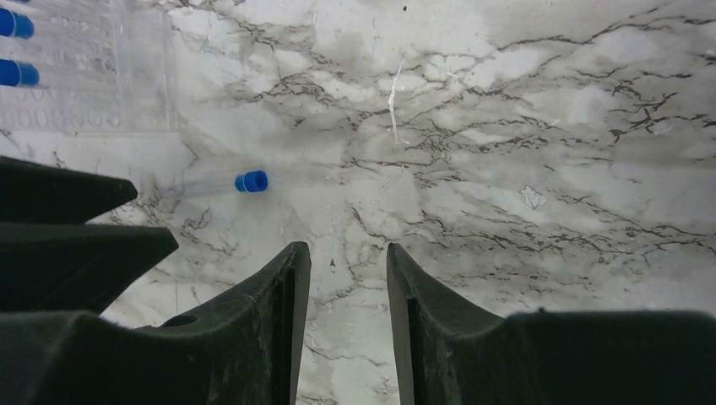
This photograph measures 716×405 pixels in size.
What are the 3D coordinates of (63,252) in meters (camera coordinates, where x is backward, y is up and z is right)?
(-0.150, -0.020, -0.123)

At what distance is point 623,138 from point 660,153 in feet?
0.049

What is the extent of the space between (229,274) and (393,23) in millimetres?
189

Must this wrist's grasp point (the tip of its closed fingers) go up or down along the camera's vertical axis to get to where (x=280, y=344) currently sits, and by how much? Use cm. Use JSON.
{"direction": "down", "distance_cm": 1.8}

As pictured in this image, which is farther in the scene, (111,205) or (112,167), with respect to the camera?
(112,167)

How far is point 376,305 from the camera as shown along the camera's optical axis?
0.212 metres

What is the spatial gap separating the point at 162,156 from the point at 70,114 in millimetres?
104

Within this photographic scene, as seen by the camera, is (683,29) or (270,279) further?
(683,29)

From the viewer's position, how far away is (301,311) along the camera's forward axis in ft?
0.408

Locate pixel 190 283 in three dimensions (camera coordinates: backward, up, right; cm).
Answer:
(-26.7, -5.8, -12.4)

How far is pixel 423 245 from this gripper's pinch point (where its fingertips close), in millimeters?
61

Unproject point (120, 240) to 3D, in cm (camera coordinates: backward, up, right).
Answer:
(-16.8, -1.7, -11.1)

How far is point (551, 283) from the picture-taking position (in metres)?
0.174

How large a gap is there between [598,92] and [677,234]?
0.068 metres

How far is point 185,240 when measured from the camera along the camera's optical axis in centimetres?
26.2

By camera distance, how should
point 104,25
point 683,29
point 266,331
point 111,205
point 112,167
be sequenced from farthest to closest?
point 112,167 → point 104,25 → point 111,205 → point 683,29 → point 266,331

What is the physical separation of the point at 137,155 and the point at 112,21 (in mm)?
94

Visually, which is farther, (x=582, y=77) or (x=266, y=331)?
(x=582, y=77)

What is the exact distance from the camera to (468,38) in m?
0.171

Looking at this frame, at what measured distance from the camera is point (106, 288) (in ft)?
0.564

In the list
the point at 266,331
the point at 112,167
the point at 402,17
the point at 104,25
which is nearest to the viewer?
the point at 266,331

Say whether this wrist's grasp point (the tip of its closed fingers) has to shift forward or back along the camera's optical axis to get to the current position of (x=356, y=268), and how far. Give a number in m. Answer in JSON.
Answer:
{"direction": "forward", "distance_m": 0.064}

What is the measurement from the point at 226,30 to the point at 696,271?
0.881 feet

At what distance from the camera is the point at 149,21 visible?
24.3 cm

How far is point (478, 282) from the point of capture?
0.615 ft

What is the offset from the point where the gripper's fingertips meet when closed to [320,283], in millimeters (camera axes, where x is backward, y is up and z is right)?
(-75, -30, -19)

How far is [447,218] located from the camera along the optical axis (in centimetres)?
18.9
